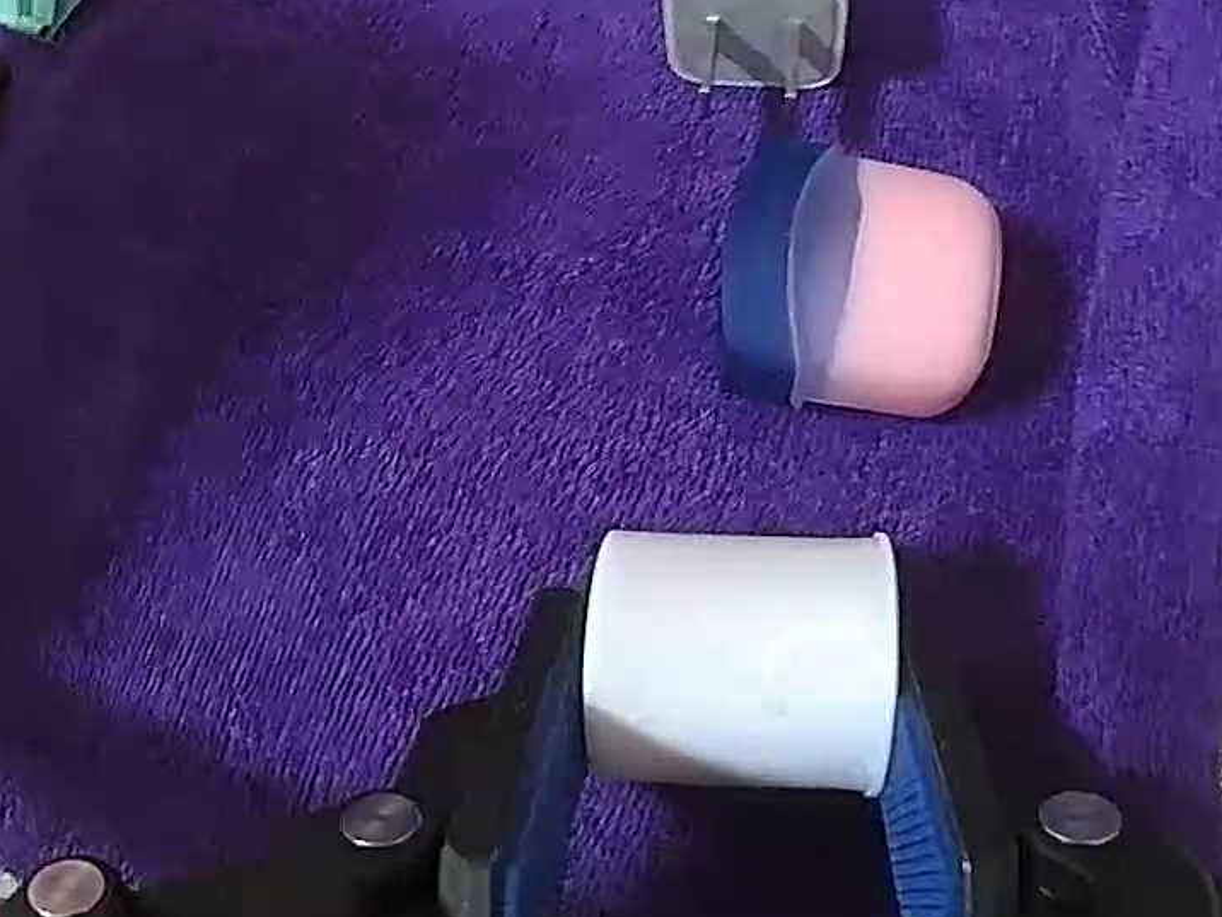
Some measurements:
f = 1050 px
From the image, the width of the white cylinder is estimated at 3 centimeters.
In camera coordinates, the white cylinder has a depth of 10 centimeters.
